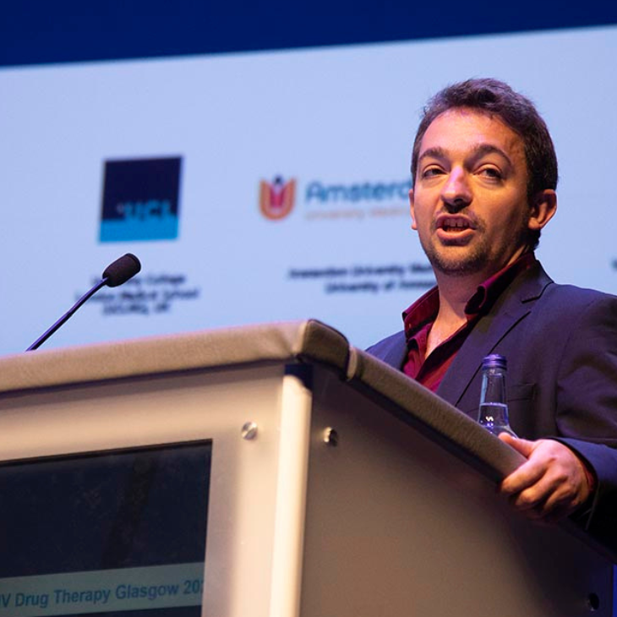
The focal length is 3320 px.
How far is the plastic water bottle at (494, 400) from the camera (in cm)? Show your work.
Endpoints: (489, 354), (498, 435)
Physical size ≈ 8.0 cm
Size in pixels = √((498 - 489)² + (435 - 354)²) = 81 px
Depth = focal length · physical size / size in pixels = 3320 · 8.0 / 81 = 327.9 cm
